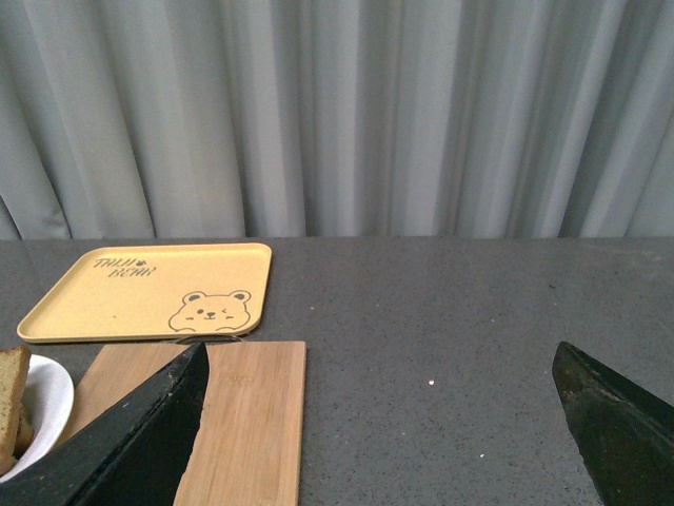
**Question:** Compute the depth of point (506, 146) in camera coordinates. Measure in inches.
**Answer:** Somewhere near 26.9 in.

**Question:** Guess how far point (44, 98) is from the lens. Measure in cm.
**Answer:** Around 63.4 cm.

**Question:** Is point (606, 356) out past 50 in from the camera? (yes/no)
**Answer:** No

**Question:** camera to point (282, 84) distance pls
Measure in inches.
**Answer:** It's about 24.8 in away.

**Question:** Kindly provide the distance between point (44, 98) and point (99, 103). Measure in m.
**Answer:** It's about 0.091 m.

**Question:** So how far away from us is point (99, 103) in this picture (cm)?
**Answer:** Close to 62.3 cm.

